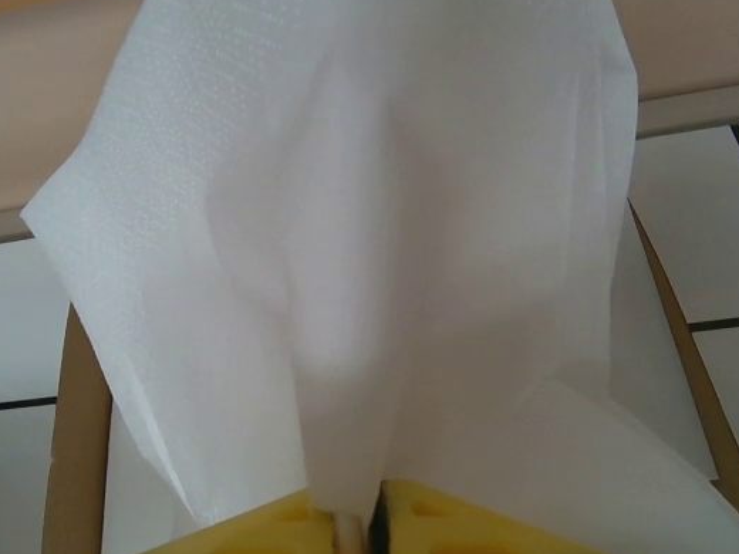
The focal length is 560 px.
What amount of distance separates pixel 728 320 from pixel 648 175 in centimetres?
7.6

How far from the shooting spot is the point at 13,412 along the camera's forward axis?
259 millimetres

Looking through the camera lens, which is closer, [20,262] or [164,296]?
[164,296]

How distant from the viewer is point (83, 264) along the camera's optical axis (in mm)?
152

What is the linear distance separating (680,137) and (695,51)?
1.71 inches

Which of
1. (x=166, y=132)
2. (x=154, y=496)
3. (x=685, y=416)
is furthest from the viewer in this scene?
(x=154, y=496)

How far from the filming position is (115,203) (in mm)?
140

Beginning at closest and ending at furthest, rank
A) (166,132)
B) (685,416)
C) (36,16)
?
(166,132)
(685,416)
(36,16)

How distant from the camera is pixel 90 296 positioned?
15.5cm

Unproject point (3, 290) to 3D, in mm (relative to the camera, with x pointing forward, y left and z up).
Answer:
(296, 199, -7)

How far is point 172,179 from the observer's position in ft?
0.427

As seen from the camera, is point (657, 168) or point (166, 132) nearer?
point (166, 132)

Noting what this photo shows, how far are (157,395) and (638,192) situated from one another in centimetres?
22.3

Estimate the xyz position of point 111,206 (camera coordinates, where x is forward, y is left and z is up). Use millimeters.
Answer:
(141, 66, 18)

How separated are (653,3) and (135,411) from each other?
0.880ft

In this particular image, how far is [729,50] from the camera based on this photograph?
0.278 m

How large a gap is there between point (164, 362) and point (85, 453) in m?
0.085

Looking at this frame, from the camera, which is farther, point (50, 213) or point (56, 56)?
point (56, 56)

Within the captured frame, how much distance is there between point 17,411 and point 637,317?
10.86 inches

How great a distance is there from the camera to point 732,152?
0.858 feet

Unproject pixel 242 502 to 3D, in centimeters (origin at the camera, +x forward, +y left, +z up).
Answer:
(15.0, 3.5, -6.2)

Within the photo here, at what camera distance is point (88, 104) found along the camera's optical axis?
0.281 m

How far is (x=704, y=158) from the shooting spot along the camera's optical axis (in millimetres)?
263
